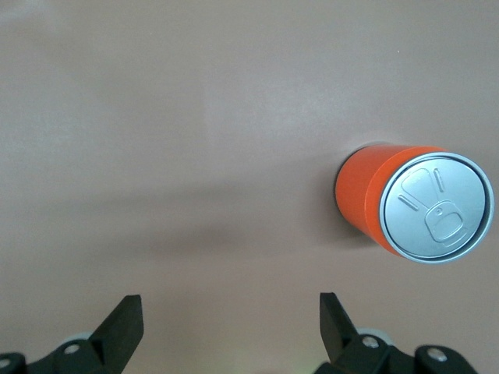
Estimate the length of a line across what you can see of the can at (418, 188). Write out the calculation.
Actual size ≈ 16.6 cm
Edge pixels: (394, 253), (434, 147)
Size in pixels = √((434 − 394)² + (253 − 147)²) = 113 px
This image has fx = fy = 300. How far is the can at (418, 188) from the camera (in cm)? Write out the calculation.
Distance = focal length × actual size / size in pixels = 300 × 16.6 / 113 = 44.1 cm
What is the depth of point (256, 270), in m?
0.661
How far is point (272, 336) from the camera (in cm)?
68.6
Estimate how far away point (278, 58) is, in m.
0.592
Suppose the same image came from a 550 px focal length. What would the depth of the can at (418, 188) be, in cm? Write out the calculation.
Distance = focal length × actual size / size in pixels = 550 × 16.6 / 113 = 80.8 cm
